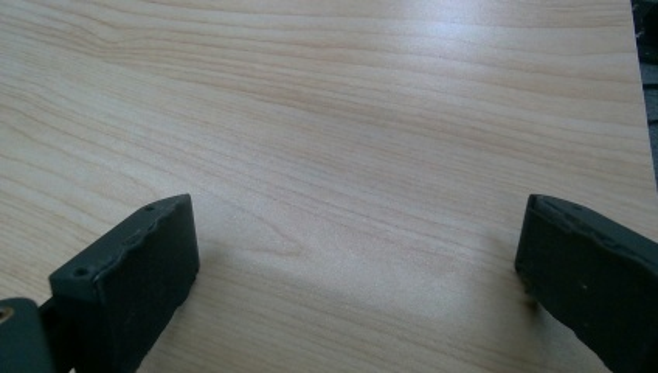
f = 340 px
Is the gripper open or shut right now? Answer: Open
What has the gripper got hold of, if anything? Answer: It isn't holding anything.
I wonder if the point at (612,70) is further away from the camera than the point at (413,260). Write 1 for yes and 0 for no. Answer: 1
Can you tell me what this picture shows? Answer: Two dark gripper fingers are spread apart over a bare, pale wood-grain surface.
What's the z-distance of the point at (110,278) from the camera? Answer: 6 centimeters from the camera.
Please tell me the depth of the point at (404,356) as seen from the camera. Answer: That's 9 centimeters.
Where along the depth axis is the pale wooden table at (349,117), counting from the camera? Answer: Approximately 12 centimeters.
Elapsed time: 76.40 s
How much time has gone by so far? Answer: 76.40 s
